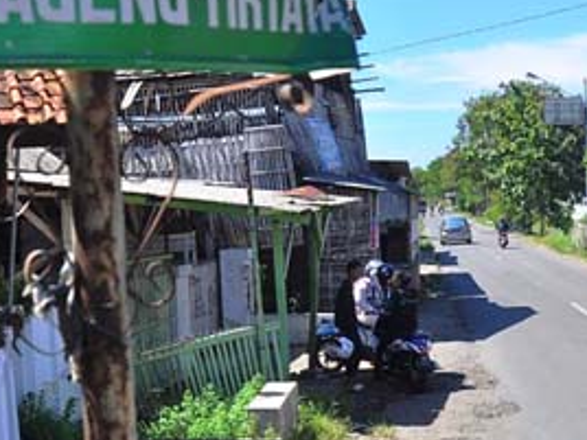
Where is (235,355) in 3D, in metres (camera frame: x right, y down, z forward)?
(-0.64, 1.51, 11.64)

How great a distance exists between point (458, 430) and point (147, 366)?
3168 millimetres

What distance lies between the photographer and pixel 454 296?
2428cm

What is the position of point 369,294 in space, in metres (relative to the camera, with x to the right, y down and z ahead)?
(0.92, 0.90, 12.61)

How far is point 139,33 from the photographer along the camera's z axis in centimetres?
235

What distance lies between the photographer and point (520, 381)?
12625mm

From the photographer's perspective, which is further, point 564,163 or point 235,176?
point 564,163

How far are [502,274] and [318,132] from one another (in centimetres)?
1128

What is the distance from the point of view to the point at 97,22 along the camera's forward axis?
2305 millimetres

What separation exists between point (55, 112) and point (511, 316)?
15.3 meters

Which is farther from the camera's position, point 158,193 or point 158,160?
point 158,160

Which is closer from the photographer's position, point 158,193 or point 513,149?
point 158,193

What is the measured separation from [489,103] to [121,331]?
6388cm

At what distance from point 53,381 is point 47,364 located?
293 millimetres

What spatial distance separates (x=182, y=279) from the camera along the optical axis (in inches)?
565

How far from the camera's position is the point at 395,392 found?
484 inches

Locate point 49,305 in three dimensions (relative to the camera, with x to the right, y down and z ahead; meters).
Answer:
(-0.57, 0.20, 2.50)

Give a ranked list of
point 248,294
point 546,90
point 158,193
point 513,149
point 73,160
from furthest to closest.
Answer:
point 546,90 > point 513,149 > point 248,294 > point 158,193 > point 73,160

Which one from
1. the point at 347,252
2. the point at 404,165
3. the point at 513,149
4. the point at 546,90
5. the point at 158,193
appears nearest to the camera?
the point at 158,193

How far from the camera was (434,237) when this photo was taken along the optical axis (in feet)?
202

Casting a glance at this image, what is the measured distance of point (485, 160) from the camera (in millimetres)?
59234

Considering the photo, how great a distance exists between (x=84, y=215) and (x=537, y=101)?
5275 centimetres

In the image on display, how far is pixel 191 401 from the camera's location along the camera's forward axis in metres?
10.2
